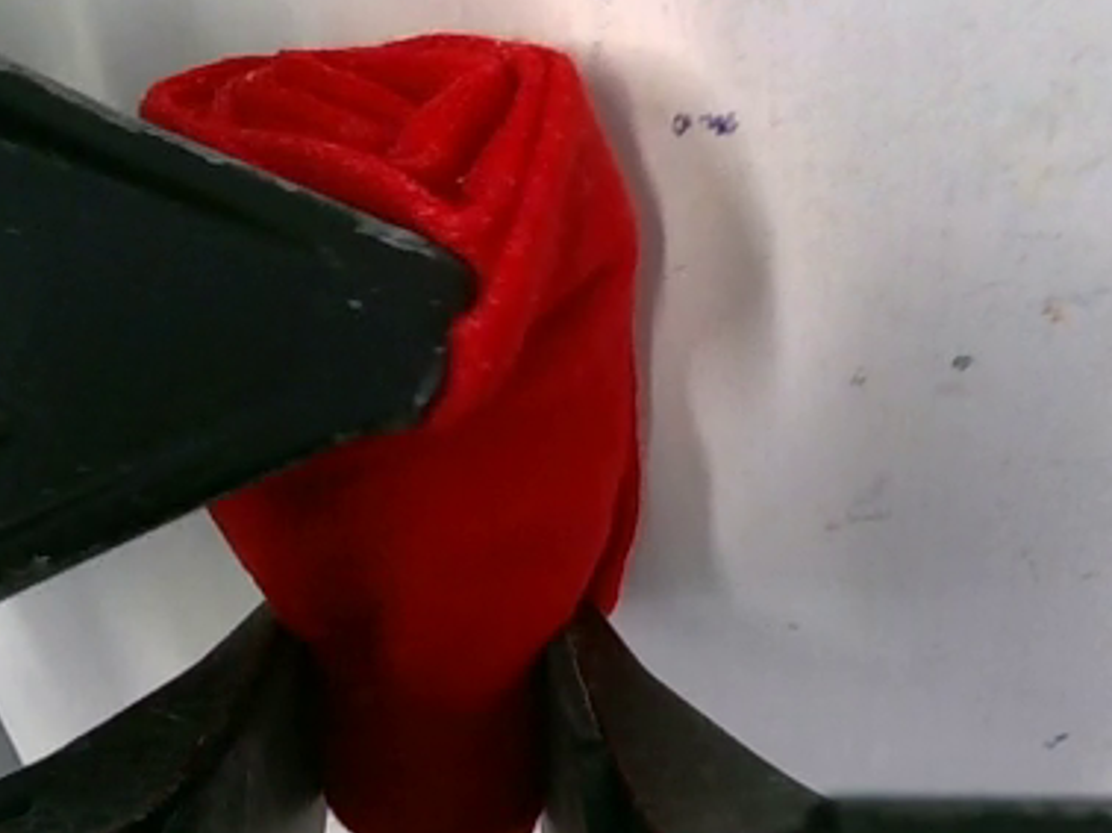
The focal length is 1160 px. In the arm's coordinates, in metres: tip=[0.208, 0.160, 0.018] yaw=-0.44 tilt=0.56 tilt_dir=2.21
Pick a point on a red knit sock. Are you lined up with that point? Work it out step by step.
Red knit sock: pixel (430, 554)
Spot straight below the gripper: (473, 547)
Gap right in the picture ≈ 0.014 m, ignoring height (the point only appears left of the landing spot because of the viewpoint)
Gap up in the picture ≈ 0.029 m
Picture right, in the arm's axes = (cos(yaw), sin(yaw)) = (cos(-0.44), sin(-0.44)) = (0.905, -0.426)
Picture up, in the arm's axes = (-sin(yaw), cos(yaw)) = (0.426, 0.905)
Move = gap right × picture right + gap up × picture up = 0.014 × (0.905, -0.426) + 0.029 × (0.426, 0.905) = (0.025, 0.020) m
Goal = tip + move = (0.208, 0.160) + (0.025, 0.020) = (0.233, 0.180) m
Length of the move = √(0.025² + 0.020²) = 0.032 m
Lined up (within 0.02 m)? 0.032 ≥ 0.02, so no
